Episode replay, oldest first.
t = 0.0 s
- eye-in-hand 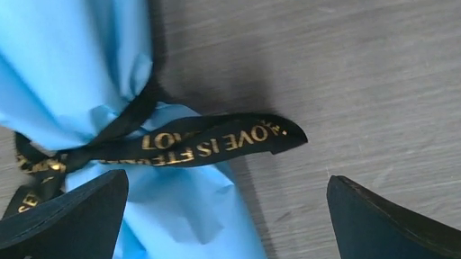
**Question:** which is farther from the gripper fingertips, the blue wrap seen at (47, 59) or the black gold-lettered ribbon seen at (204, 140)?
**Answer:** The blue wrap

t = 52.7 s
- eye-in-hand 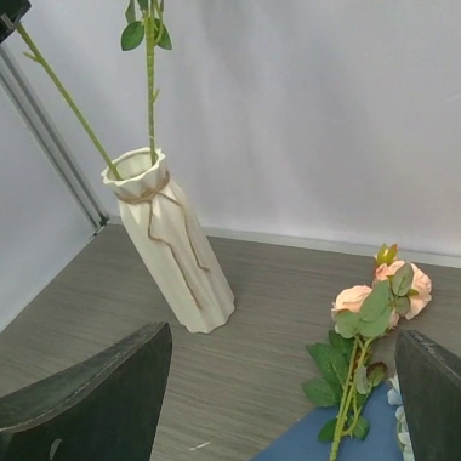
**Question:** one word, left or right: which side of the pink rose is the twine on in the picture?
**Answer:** Left

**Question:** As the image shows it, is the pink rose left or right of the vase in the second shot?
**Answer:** Right

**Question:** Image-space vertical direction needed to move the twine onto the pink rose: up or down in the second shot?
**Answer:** Down

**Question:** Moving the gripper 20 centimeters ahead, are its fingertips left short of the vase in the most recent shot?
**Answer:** Yep

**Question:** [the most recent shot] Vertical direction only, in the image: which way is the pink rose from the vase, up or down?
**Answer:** Down

